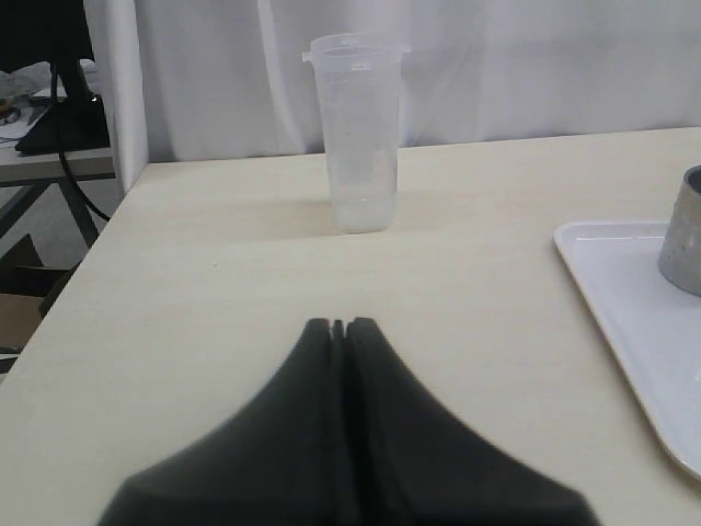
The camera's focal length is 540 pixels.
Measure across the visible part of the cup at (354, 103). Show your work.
Physical size ≈ 18.3 cm
Endpoints: (354, 33), (354, 232)
Size in the image = 232 − 33 = 199 px
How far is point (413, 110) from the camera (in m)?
0.667
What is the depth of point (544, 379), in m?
0.350
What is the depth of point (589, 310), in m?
0.404
